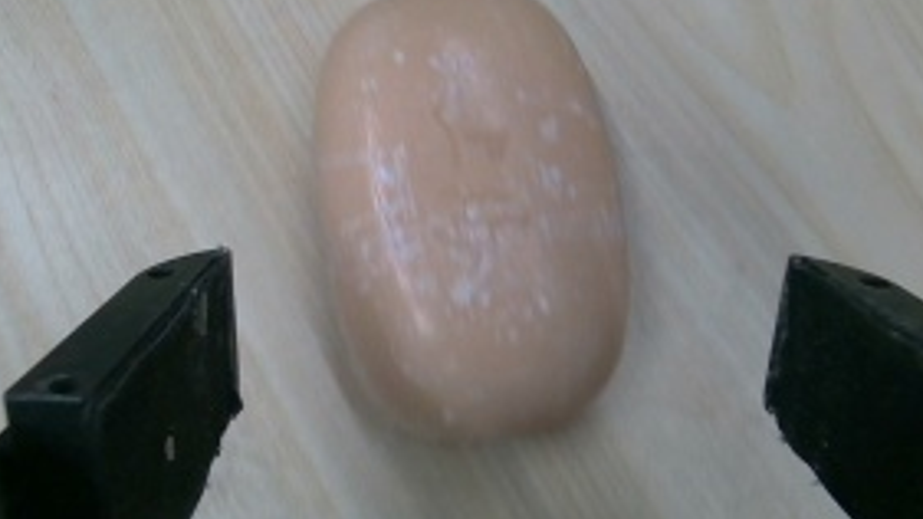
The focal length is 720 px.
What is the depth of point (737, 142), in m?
0.161
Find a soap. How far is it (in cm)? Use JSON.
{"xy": [471, 202], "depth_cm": 12.9}
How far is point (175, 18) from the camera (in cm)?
16.3
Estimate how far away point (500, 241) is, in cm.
12.8
